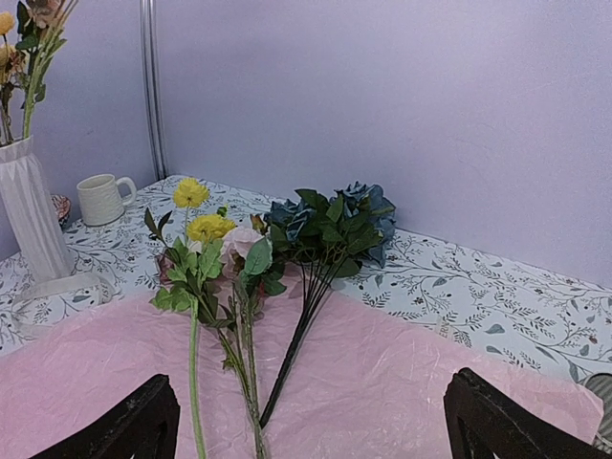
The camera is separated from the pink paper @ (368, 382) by 30.5cm.
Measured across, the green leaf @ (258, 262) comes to 3.3cm.
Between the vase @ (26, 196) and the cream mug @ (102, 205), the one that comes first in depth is the vase.
